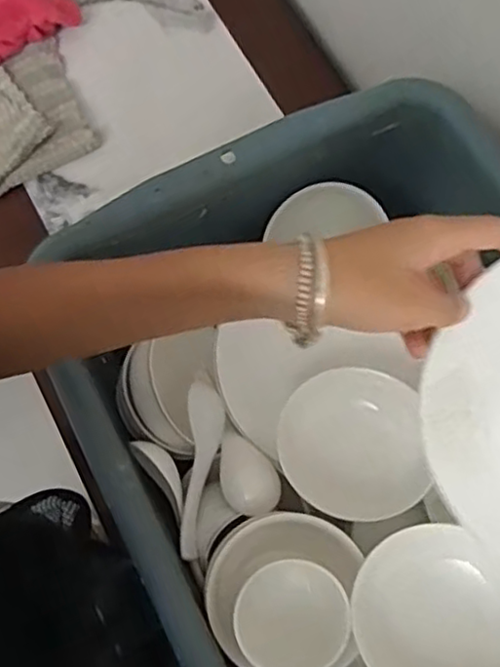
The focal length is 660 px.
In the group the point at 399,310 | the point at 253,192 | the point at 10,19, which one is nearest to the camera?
the point at 399,310

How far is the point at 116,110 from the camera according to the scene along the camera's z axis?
0.747 metres

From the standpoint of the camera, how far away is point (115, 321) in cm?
35.7

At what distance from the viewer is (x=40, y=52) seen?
723mm

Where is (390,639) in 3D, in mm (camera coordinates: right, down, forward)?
(88, 193, 414)

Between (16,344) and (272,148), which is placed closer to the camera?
(16,344)

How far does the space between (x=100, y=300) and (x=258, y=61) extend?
25.64 inches

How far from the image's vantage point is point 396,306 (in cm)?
32.5

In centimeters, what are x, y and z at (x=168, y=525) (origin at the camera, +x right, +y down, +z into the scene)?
(-6.3, 14.8, 49.6)

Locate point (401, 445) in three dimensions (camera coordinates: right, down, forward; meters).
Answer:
(0.108, 0.082, 0.489)

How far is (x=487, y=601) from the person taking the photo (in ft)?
1.371

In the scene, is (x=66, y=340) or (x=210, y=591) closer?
(x=66, y=340)

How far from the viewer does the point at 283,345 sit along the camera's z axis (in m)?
0.777

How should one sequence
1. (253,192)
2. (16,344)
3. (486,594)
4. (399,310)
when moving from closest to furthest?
(399,310), (16,344), (486,594), (253,192)

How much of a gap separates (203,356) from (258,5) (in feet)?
1.766

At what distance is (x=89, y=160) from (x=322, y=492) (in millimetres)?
434

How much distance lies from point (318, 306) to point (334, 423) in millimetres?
195

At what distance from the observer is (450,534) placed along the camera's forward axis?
442 millimetres

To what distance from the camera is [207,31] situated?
2.502 ft

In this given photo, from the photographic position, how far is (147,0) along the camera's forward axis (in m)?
0.781

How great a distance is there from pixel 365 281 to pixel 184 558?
0.261 m

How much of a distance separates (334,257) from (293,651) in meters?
0.282

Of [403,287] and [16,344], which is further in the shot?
[16,344]
